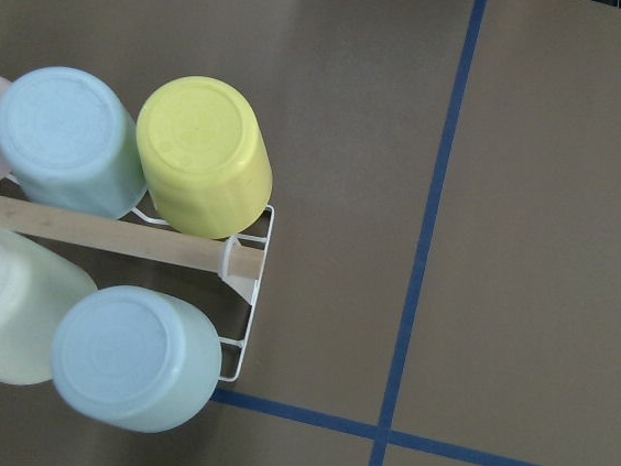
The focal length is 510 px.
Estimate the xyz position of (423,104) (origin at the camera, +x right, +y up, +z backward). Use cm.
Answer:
(9.3, 10.6, -41.9)

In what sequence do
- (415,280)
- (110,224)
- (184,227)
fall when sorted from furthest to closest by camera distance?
(415,280)
(184,227)
(110,224)

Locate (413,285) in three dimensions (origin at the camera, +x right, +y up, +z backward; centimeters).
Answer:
(7.9, -4.1, -39.0)

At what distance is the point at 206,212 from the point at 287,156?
0.154m

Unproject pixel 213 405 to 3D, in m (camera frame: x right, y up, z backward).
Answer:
(-0.070, -0.124, -0.367)

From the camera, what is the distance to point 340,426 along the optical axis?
0.367 m

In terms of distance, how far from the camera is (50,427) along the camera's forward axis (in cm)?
36.0

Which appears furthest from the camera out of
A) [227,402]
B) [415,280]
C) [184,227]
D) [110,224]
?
[415,280]

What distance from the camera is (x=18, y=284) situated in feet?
0.760

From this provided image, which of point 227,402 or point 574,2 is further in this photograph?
point 574,2

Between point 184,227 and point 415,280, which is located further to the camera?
point 415,280

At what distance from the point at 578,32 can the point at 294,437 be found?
16.13 inches

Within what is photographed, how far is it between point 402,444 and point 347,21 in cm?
33.9

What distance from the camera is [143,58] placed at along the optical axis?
41.5cm

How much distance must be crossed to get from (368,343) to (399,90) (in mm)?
206

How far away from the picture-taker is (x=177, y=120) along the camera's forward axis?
238 mm

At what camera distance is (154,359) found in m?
0.218

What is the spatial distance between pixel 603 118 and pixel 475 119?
11.2cm

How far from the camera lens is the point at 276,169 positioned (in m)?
0.403

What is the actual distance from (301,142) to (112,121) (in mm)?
185

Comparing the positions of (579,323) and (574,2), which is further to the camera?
(574,2)

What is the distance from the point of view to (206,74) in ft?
1.361

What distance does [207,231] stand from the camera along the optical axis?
0.288 m
